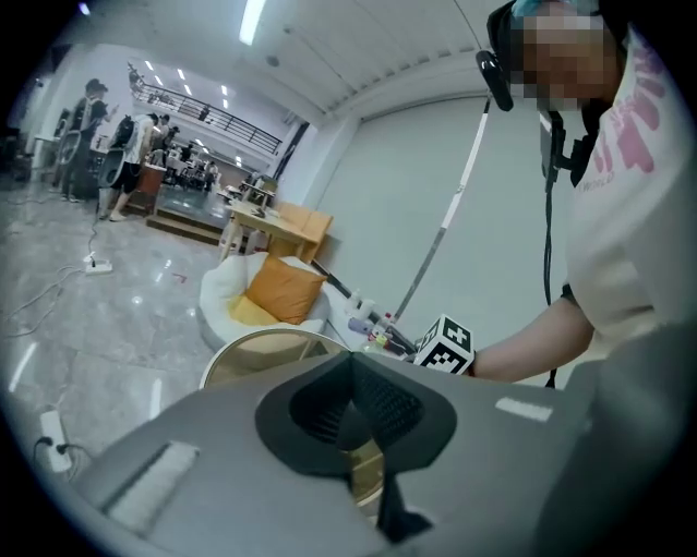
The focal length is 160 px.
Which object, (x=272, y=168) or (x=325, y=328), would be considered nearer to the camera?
(x=325, y=328)

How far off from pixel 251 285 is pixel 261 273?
0.11 m

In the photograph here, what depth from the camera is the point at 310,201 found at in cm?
207.8

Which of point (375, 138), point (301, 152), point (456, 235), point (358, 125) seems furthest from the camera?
point (301, 152)

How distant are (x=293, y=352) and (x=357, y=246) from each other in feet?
3.33

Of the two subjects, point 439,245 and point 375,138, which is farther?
point 375,138

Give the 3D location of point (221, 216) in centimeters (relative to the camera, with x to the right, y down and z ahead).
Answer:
(-255.4, -124.3, 272.5)

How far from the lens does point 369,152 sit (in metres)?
1.59

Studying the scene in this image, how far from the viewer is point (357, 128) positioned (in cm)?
188.0

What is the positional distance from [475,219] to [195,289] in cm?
206.0

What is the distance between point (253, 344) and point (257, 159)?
7914 mm

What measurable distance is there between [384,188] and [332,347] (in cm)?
133.2

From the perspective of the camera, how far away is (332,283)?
1.59 meters

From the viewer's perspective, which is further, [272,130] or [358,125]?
[272,130]

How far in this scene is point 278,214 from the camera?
7.414 ft

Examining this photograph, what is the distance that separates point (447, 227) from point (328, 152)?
1.93 meters

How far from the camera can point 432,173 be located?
3.287 feet

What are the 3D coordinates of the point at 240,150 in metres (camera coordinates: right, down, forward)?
(-4.341, -5.092, 4.866)

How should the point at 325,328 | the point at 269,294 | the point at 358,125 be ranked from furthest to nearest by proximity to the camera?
the point at 358,125, the point at 325,328, the point at 269,294

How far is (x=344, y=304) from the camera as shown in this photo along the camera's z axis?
1270 mm

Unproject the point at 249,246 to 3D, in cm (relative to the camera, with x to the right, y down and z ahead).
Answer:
(-137.5, -43.4, 206.3)

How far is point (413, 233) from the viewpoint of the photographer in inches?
41.56

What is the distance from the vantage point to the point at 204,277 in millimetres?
866
